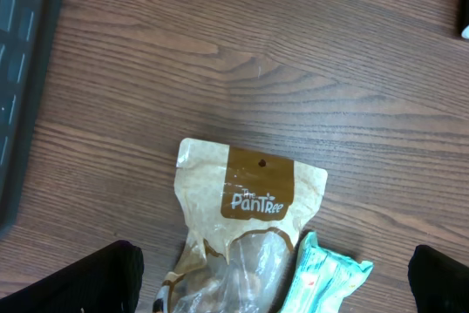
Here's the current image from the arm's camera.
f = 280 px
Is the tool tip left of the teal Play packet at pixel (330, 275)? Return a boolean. true
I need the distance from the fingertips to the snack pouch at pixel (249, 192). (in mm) 158
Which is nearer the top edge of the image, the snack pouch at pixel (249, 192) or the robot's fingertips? the snack pouch at pixel (249, 192)
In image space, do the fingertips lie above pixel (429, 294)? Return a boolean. true
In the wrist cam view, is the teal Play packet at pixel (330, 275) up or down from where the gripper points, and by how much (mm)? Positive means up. -154
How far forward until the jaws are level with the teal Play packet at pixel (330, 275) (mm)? 128
